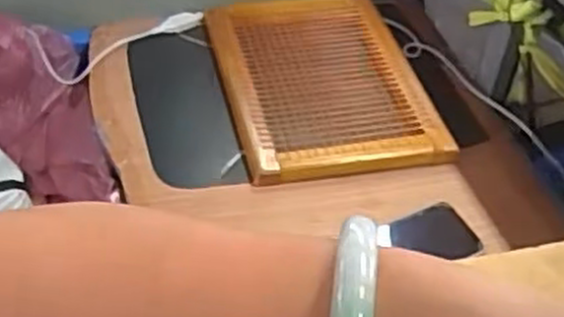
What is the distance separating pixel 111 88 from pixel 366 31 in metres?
0.34

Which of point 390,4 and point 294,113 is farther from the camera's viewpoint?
point 390,4

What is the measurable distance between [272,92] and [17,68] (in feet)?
1.06

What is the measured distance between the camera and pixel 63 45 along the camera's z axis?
3.294 feet

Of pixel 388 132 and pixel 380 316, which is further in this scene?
pixel 388 132

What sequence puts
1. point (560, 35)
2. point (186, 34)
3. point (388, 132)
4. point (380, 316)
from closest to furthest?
1. point (380, 316)
2. point (388, 132)
3. point (186, 34)
4. point (560, 35)

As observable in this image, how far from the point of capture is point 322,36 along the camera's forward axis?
3.359 ft

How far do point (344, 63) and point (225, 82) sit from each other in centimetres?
15.5

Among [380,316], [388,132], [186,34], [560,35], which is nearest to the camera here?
[380,316]

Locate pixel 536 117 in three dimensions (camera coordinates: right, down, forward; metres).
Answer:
(0.333, -0.053, 1.045)

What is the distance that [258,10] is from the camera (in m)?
1.07

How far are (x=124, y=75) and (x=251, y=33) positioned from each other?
177 millimetres

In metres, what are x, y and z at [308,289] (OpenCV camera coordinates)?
(0.009, 0.048, 0.285)

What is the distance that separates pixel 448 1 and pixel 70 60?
0.54m

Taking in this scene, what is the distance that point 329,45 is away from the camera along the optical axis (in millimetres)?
1010

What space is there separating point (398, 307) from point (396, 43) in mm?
799

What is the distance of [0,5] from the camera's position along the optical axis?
3.299 feet

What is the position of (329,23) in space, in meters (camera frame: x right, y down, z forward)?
(0.063, -0.180, 1.042)

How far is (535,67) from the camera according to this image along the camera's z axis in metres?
0.94

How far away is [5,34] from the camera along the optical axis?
94.8 cm

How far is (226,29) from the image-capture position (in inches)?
40.89

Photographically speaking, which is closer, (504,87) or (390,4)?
(504,87)

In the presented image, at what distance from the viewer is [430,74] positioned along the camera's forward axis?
3.363 ft
